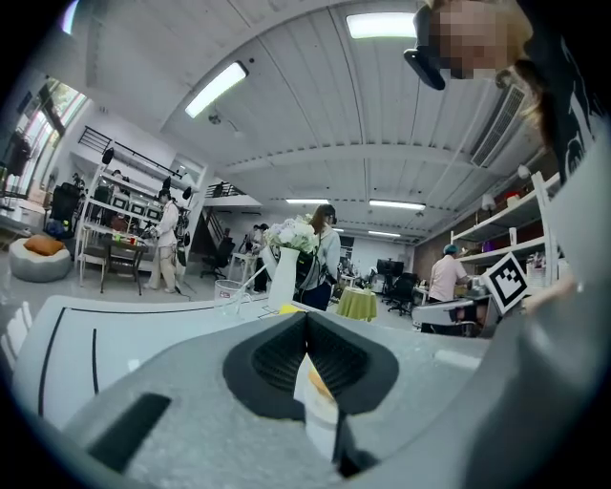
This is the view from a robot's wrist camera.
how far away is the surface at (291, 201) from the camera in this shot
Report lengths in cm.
About 388.0 cm

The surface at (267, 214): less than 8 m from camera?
Yes

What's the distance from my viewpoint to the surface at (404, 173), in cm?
About 229.8 cm

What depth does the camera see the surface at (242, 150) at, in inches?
About 105.2 in

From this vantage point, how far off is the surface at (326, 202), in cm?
About 358.1 cm

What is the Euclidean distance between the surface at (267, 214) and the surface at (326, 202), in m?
About 2.333 m

